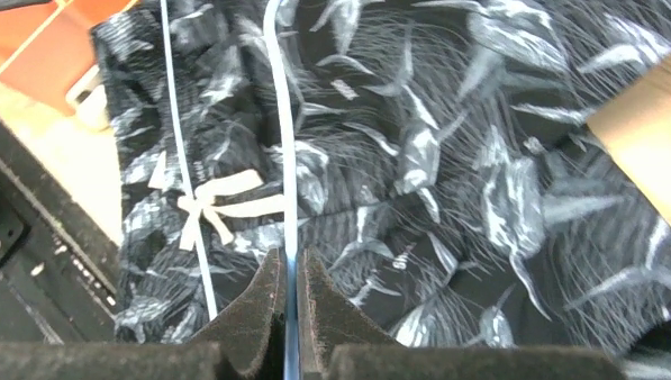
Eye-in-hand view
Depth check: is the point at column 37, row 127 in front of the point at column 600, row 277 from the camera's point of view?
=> no
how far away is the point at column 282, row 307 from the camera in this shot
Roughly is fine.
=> 10 centimeters, roughly.
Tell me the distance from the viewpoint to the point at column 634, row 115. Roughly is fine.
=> Roughly 36 centimeters.
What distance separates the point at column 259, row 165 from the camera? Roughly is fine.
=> About 37 centimeters from the camera.
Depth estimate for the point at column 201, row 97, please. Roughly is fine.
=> 40 centimeters, roughly.
